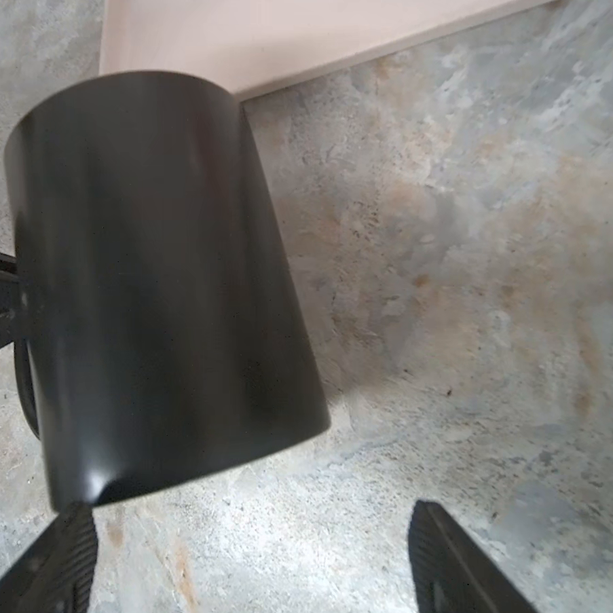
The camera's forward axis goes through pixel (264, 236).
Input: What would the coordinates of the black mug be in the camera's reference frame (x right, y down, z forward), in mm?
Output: (-24, 15, 120)
